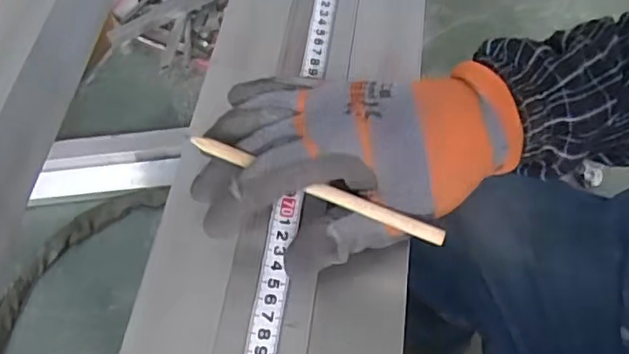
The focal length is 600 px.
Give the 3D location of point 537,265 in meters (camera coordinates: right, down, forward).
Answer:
(0.176, 0.070, 0.472)

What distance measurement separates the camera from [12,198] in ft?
4.236

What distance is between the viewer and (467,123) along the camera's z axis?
31.4cm

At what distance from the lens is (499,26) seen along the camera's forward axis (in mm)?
1376

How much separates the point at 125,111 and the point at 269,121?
3.169 ft

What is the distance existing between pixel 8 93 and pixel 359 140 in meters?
1.055

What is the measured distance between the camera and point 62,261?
108.8 cm

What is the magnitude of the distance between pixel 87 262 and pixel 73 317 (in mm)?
99

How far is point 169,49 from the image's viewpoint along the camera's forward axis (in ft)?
4.292

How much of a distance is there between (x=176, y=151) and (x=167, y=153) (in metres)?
0.018

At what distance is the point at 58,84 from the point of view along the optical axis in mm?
1179

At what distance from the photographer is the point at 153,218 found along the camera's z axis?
112.1 cm

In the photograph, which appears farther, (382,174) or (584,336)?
(584,336)

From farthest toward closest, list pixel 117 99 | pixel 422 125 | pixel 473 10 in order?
pixel 473 10
pixel 117 99
pixel 422 125

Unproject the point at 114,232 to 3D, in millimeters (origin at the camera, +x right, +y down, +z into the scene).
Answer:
(-368, 102, 1116)

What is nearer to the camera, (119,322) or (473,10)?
(119,322)

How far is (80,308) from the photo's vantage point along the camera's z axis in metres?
1.064

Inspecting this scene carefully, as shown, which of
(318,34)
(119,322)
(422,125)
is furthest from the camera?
(119,322)

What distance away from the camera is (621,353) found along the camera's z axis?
436 millimetres

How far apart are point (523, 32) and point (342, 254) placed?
3.904 feet

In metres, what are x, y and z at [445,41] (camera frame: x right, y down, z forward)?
(0.290, -0.300, 1.338)

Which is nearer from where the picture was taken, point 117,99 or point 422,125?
point 422,125

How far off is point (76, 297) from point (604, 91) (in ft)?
3.212
